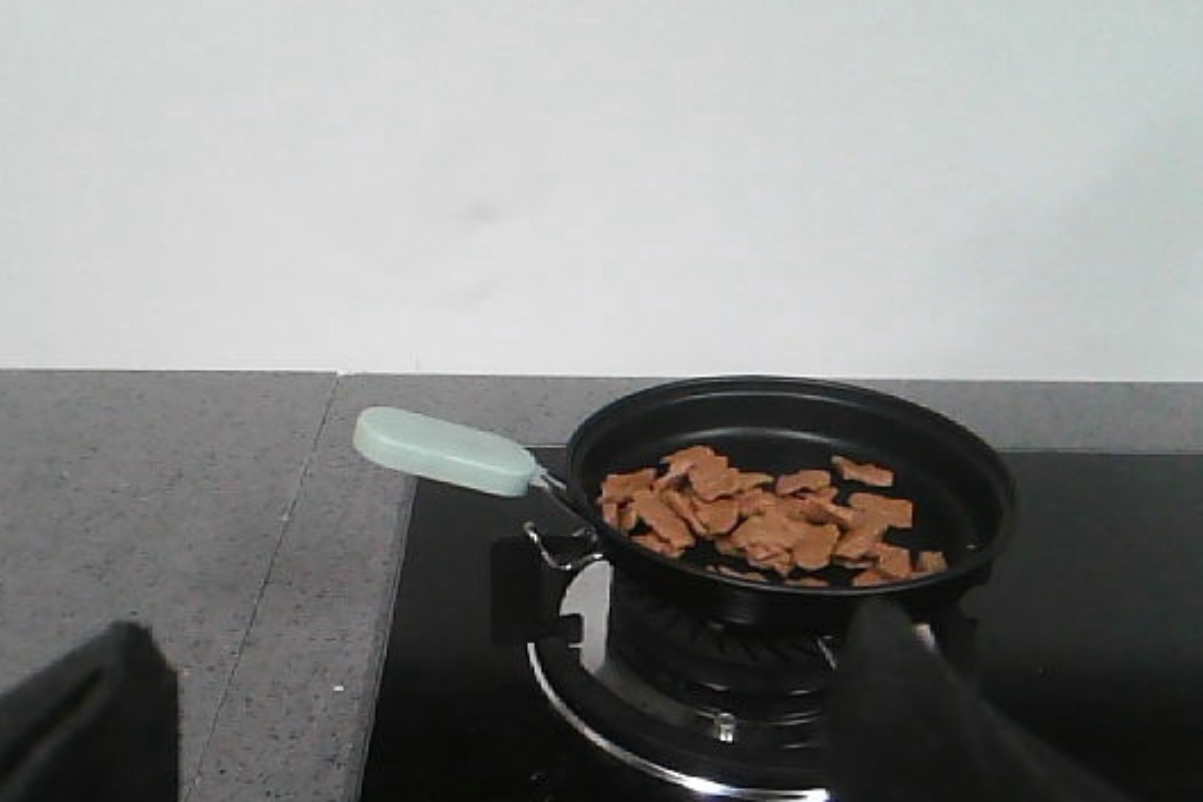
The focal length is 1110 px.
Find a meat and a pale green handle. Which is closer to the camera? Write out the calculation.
Meat: pixel (772, 512), depth ≈ 42.2 cm
Pale green handle: pixel (446, 450), depth ≈ 38.2 cm
Depths: 38.2 < 42.2
Closer: pale green handle
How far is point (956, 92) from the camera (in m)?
0.619
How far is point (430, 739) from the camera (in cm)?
41.6
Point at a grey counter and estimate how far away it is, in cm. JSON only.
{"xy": [30, 537], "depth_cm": 54.1}
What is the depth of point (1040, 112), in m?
0.625
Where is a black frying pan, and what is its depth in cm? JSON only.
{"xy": [953, 485], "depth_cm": 43.0}
